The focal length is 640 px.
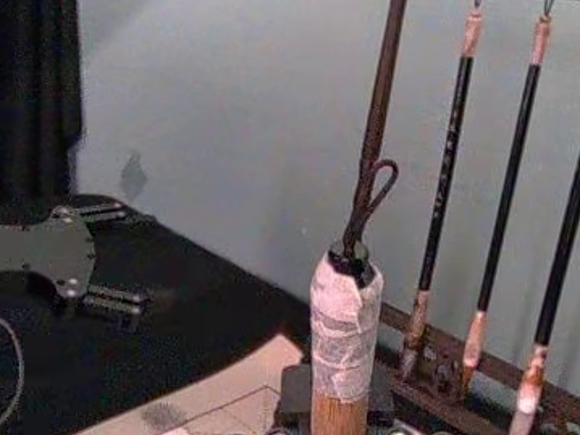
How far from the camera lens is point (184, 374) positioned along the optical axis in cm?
55.0

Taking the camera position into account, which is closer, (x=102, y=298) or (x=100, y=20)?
(x=102, y=298)

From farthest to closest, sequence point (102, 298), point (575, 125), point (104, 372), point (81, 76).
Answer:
1. point (81, 76)
2. point (104, 372)
3. point (575, 125)
4. point (102, 298)

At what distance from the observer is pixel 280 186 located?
711 millimetres

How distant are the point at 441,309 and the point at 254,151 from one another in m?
0.281

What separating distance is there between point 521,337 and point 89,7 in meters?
0.756

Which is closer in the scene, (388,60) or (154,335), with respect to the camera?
(388,60)

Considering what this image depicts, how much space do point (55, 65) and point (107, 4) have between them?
0.446 feet

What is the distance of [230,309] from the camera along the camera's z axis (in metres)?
0.667

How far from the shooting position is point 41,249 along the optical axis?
42.9 cm

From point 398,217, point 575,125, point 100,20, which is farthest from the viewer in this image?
point 100,20

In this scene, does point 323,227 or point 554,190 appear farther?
point 323,227

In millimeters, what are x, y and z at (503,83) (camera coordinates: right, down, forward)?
(173, -109, 506)

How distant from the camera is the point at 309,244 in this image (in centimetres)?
69.2

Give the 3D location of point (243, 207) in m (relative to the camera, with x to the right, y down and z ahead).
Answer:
(-0.055, -0.012, 0.763)

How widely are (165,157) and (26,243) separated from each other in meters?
0.440

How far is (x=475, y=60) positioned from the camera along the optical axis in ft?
1.700

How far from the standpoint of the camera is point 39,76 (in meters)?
0.955

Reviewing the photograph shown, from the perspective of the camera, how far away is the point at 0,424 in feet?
1.537

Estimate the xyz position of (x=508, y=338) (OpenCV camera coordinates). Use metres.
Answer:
(0.186, 0.103, 0.543)

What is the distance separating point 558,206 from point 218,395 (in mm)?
309

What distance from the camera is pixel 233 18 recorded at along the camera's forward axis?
2.357 feet

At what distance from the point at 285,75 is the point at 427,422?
374mm
